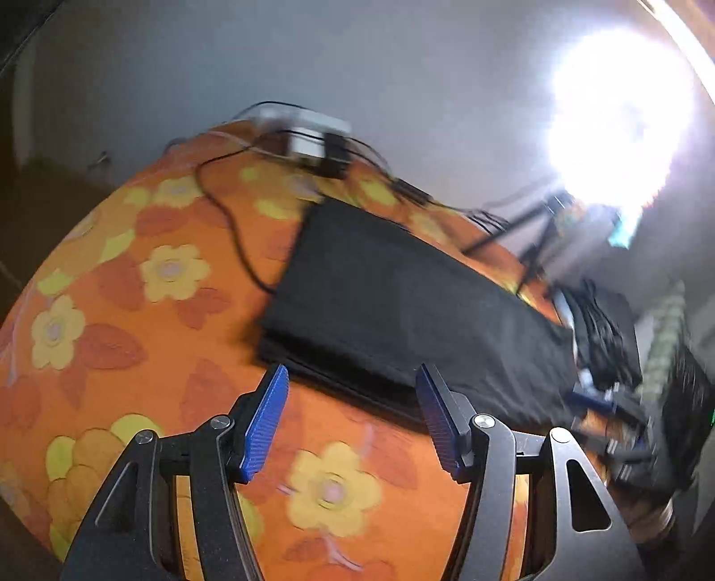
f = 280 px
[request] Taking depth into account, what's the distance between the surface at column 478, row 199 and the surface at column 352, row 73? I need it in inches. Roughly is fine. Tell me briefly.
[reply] Approximately 13 inches.
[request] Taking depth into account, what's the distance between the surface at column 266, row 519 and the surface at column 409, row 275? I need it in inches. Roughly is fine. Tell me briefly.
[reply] Approximately 11 inches.
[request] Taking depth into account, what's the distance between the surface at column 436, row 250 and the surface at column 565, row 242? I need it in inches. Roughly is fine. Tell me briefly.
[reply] Approximately 12 inches.
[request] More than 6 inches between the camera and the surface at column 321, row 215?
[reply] yes
